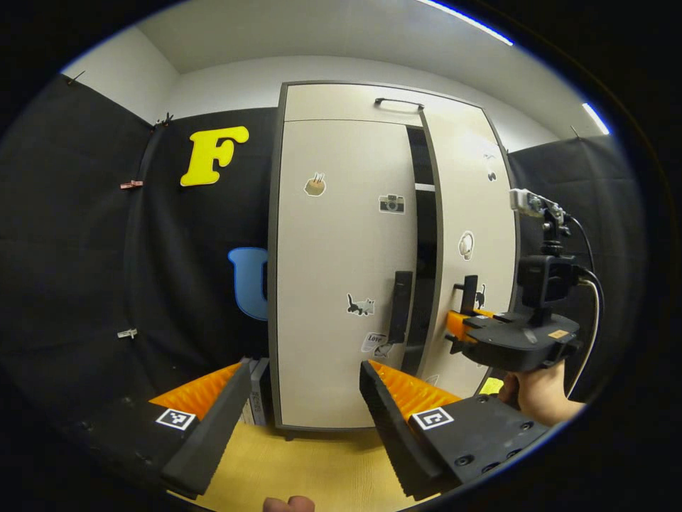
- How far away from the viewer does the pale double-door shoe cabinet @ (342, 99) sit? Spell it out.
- Three hundred ninety-five millimetres
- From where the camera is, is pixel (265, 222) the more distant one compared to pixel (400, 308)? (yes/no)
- Yes
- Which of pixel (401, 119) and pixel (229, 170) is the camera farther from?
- Pixel (229, 170)
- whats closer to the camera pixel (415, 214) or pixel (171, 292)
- Pixel (415, 214)
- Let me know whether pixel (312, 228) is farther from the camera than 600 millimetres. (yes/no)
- No
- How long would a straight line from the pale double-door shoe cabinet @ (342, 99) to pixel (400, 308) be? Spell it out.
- Four hundred ninety-nine millimetres
